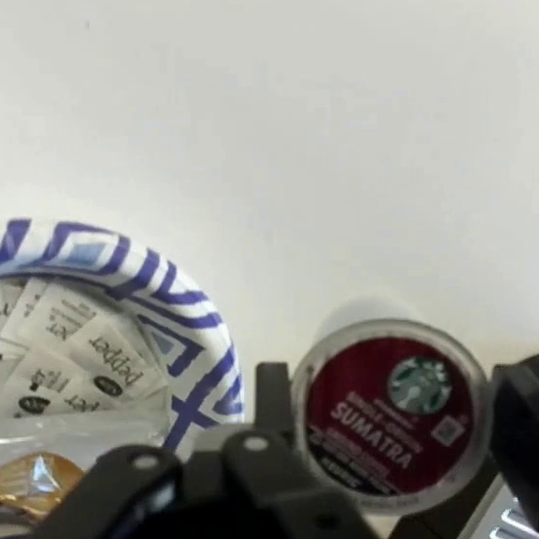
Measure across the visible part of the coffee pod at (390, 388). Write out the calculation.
Real span ≈ 4.4 cm
Opposite edges: (390, 319), (390, 516)
Apparent span = 516 − 319 = 197 px
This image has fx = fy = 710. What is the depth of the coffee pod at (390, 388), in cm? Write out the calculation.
Depth = focal length × real span / apparent span = 710 × 4.4 / 197 = 15.9 cm
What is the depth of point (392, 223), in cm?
31.0
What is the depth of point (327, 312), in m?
0.312
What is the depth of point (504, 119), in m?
0.315
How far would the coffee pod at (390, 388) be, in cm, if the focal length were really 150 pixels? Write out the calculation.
Depth = focal length × real span / apparent span = 150 × 4.4 / 197 = 3.4 cm
